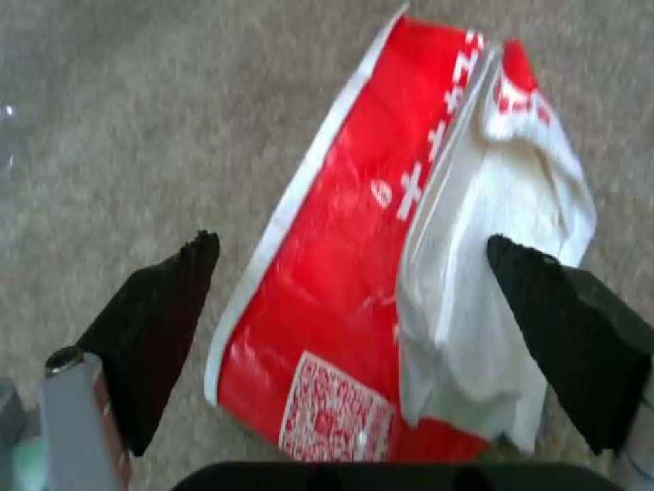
Q1. What's the range from the camera to the point at <157, 366>?
A1. 8.3cm

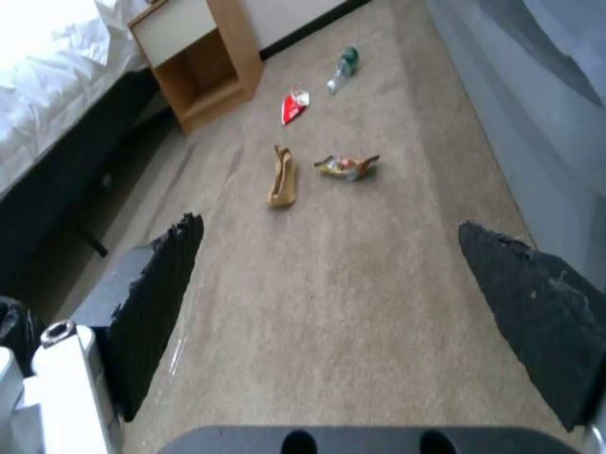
Q2. What's the range from the camera to the point at <157, 151>?
A2. 166.5cm

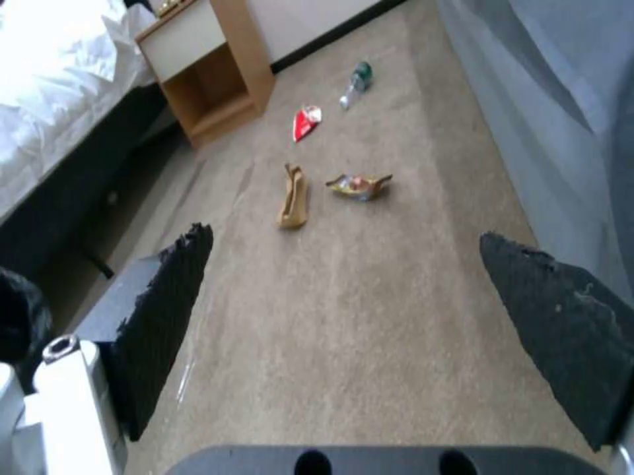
Q3. What's the range from the camera to the point at <357, 38>?
A3. 152.7cm

